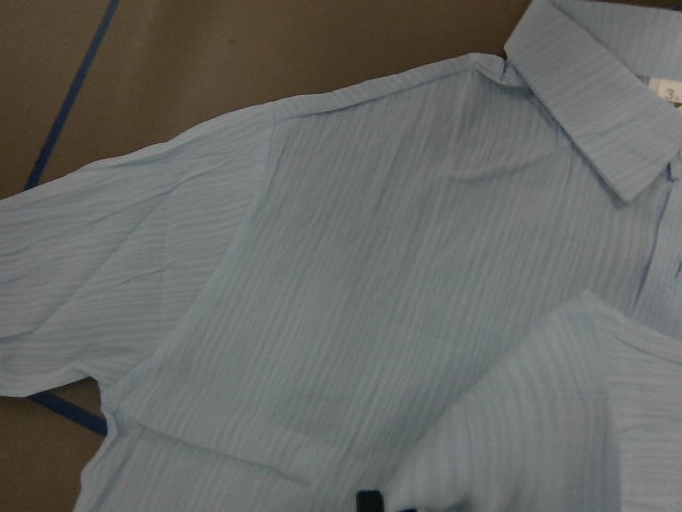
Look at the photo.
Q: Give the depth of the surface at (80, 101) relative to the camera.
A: 15 in
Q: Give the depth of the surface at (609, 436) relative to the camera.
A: 9 in
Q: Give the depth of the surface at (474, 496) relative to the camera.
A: 8 in
